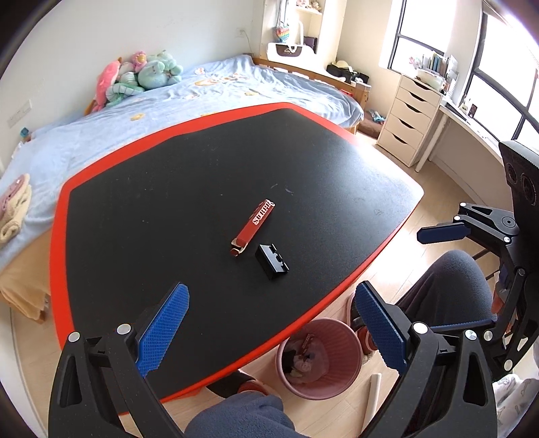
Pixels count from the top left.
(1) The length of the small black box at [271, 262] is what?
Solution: Somewhere around 4.3 centimetres.
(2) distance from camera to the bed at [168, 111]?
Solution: 65.9 centimetres, roughly.
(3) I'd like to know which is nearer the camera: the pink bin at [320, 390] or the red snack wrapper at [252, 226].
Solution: That would be the red snack wrapper.
